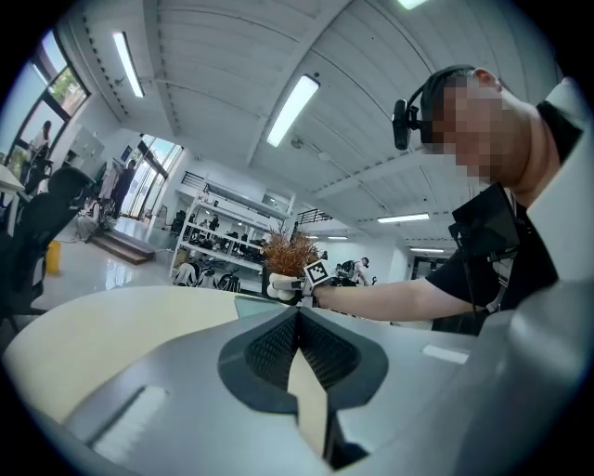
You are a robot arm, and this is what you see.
How much distance lies between the spot at pixel column 285, row 125 and the spot at pixel column 400, row 271, point to point, in feet?
=> 17.2
Report the depth value at the spot at pixel column 400, row 271. I need it in feet.
=> 13.5
hey which is further back, the spot at pixel column 285, row 125 or the spot at pixel column 259, row 143
=> spot at pixel column 259, row 143
What's the depth of the spot at pixel column 347, row 175 in this frame, in feet?
=> 8.7
does the spot at pixel column 293, row 192 sit closer to the lens than the spot at pixel column 207, row 271 does
Answer yes or no.
=> no
What's the 3D distance the spot at pixel column 293, row 192 to the spot at pixel column 347, row 175, in feet?
=> 4.9
What distance separates the spot at pixel column 335, row 232 from the camera, in feet?
=> 16.5
dist the spot at pixel column 259, row 143 to the spot at pixel column 335, row 232, in feet?
=> 12.4
